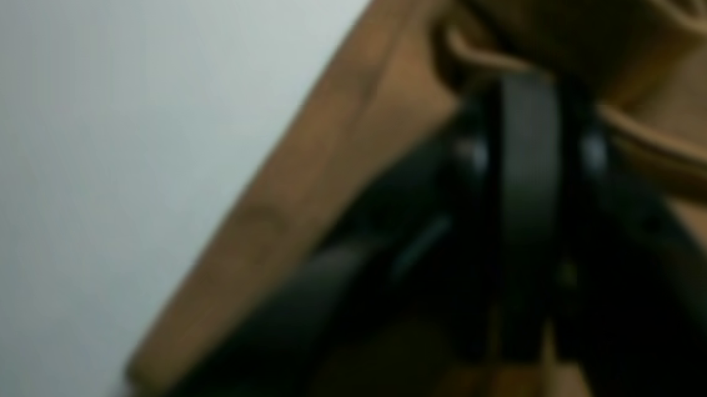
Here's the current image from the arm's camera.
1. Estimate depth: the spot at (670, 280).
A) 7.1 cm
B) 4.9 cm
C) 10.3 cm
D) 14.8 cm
A) 7.1 cm
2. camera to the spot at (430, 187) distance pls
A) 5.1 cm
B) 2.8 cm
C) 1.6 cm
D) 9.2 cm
D) 9.2 cm
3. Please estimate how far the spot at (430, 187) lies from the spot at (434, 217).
0.5 cm
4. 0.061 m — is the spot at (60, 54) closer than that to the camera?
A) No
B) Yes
A) No
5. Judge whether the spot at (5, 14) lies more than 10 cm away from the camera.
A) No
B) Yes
B) Yes
